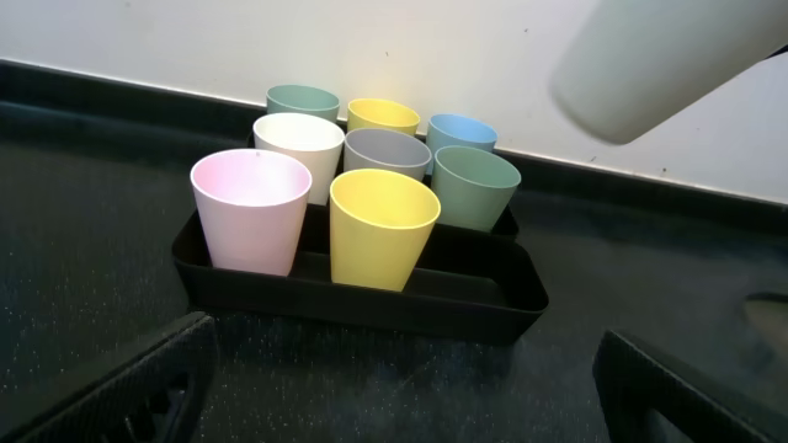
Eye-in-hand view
depth to the pale pink plastic cup located at column 250, row 182 ... 29.5cm.
depth to the yellow plastic cup located at column 384, row 204 ... 31.0cm.
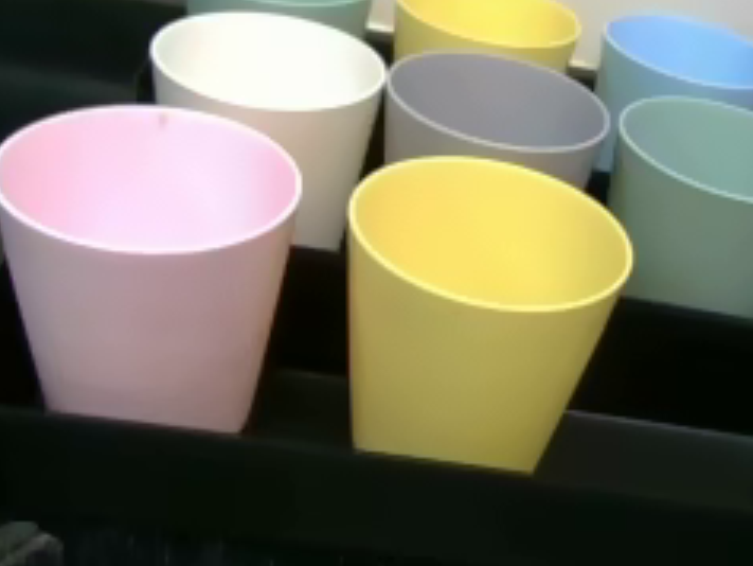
depth to the yellow plastic cup located at column 484, row 246 ... 31.2cm.
depth to the tray located at column 668, row 459 ... 34.6cm.
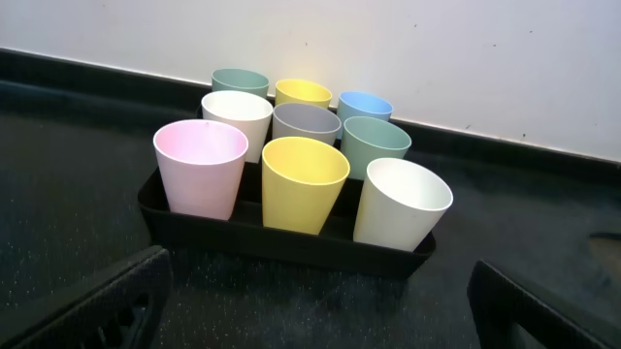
depth to the white cup located at column 410, row 207 ... 24.1cm.
depth to the black tray located at column 238, row 236 ... 26.7cm.
